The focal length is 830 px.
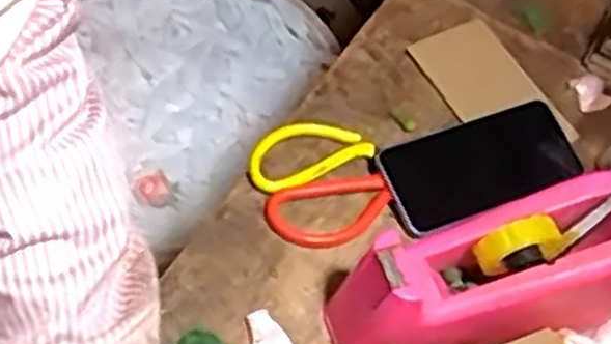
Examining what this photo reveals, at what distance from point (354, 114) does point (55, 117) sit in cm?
35.4

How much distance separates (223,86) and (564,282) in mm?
703

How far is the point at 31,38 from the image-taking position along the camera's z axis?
38.3 centimetres

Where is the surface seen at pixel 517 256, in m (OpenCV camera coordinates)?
(0.136, 0.055, 0.568)

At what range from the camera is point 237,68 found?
47.27 inches

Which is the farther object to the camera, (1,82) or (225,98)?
(225,98)

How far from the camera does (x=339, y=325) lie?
59.0cm

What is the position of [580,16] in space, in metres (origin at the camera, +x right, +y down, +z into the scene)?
(0.248, -0.143, 0.802)

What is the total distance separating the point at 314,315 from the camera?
1.998ft

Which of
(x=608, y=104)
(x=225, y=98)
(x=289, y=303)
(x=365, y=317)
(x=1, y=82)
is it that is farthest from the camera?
(x=225, y=98)

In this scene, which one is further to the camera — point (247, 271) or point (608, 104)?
point (608, 104)

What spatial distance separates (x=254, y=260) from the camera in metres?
0.62

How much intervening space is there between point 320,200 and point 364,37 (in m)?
0.17

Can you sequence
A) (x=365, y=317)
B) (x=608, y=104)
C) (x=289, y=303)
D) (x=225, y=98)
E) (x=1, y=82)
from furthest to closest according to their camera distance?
(x=225, y=98), (x=608, y=104), (x=289, y=303), (x=365, y=317), (x=1, y=82)

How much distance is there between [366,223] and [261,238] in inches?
3.25

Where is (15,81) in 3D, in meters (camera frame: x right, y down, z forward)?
(-0.135, -0.042, 0.370)

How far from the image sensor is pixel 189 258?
62.3 centimetres

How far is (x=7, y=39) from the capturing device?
0.37 m

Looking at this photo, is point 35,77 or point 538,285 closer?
point 35,77

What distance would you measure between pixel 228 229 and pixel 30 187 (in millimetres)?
266

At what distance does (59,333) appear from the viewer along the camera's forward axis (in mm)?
380

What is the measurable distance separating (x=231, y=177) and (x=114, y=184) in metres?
0.74

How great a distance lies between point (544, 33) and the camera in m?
0.78
